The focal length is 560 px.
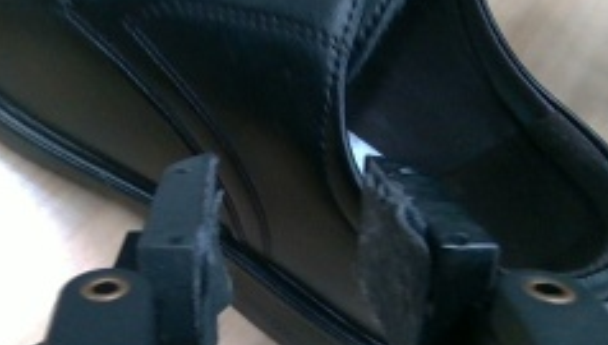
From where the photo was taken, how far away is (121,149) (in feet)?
0.49

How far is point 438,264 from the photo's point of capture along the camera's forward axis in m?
0.08

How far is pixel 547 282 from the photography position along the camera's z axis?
0.08 meters

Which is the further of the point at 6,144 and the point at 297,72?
the point at 6,144

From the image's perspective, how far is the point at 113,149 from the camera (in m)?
0.15

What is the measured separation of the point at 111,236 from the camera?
172 mm

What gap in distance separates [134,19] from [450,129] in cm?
10.5

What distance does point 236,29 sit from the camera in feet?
0.40

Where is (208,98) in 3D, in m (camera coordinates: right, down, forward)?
(-0.023, -0.017, 0.128)

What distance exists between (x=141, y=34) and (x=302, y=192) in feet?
0.17

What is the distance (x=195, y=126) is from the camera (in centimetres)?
13.3

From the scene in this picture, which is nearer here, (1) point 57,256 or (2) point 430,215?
(2) point 430,215

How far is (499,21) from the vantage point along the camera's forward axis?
330 mm

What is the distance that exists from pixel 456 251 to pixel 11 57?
0.427ft

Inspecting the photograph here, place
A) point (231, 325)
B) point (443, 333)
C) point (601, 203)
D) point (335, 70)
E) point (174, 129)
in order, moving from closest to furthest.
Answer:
point (443, 333), point (335, 70), point (174, 129), point (601, 203), point (231, 325)

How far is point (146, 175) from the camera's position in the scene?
0.509ft

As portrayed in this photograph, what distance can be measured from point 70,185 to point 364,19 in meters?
0.11

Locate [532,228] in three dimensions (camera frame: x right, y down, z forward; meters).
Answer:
(0.068, 0.017, 0.175)

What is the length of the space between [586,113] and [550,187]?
194 mm

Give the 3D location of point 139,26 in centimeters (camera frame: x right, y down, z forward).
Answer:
(-3.9, -3.4, 12.8)

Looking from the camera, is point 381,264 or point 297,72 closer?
point 381,264

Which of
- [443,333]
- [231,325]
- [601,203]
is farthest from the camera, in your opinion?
[231,325]

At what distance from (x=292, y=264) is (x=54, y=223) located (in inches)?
2.99
